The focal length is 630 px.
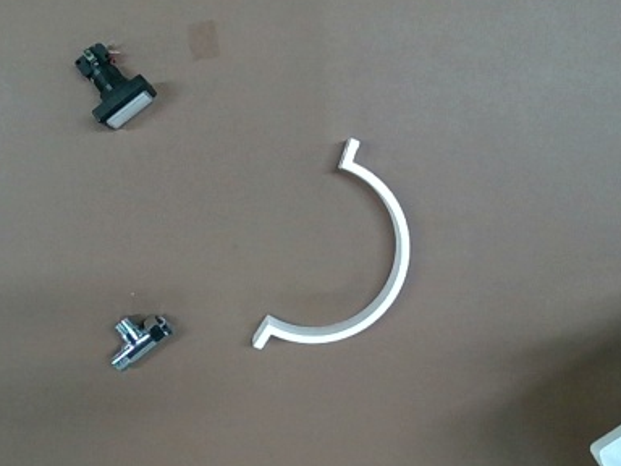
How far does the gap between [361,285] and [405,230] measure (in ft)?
0.202

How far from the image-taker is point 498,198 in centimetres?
56.0

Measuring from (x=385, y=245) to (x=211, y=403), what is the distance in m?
0.211

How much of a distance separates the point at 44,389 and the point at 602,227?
51.5 cm

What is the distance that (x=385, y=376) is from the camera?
0.567m

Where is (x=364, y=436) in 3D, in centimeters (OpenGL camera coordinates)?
(4.9, -18.6, -57.1)

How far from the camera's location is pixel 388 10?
0.536 m

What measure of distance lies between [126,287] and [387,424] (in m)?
0.266

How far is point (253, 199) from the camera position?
541 millimetres

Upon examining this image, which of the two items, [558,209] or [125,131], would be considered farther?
[558,209]

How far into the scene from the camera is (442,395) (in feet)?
1.882

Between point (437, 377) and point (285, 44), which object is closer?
point (285, 44)

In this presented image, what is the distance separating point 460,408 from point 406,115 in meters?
0.266

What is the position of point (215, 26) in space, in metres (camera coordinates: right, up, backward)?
(-0.079, 0.170, -0.524)

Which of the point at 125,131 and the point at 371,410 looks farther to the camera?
the point at 371,410

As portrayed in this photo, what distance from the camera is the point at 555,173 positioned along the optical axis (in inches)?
22.15

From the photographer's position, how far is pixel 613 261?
1.886ft

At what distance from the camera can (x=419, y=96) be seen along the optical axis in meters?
0.545

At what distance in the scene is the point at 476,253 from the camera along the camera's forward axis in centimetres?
56.3

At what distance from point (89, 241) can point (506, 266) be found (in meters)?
0.366

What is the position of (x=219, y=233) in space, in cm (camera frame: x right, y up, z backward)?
(-8.0, -0.1, -54.1)
